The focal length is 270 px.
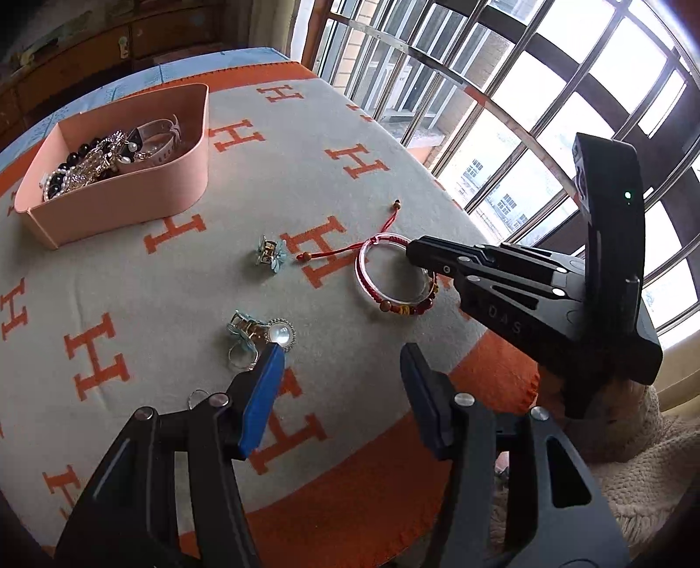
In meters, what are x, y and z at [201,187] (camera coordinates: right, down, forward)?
(-0.103, -0.063, 0.169)

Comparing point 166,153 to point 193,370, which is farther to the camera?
point 166,153

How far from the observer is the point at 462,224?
9.45 inches

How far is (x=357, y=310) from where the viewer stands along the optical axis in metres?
0.169

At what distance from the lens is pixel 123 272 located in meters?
0.132

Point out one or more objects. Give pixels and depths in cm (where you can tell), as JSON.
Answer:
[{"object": "small ring", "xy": [197, 396]}, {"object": "bracelet", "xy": [394, 304]}, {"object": "pink box", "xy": [123, 197], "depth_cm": 12.4}, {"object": "blue flower clip", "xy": [270, 254], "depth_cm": 15.5}, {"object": "sleeve", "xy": [635, 472]}]

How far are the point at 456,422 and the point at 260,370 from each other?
2.86 inches

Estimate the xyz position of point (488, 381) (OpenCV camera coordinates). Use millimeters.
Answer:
(109, 80, 170)

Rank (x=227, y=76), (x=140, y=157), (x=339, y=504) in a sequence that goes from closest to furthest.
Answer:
1. (x=339, y=504)
2. (x=140, y=157)
3. (x=227, y=76)

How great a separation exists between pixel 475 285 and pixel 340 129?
0.222 m

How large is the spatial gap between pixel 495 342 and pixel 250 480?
7.77 inches

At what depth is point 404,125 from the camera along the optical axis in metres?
1.463

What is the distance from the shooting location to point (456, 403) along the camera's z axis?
2.86 inches

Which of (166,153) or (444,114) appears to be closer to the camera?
(166,153)

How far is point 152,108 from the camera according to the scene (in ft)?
0.555

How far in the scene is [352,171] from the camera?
0.751 feet

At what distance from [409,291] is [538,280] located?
0.093 meters

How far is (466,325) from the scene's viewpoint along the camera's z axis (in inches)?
7.36
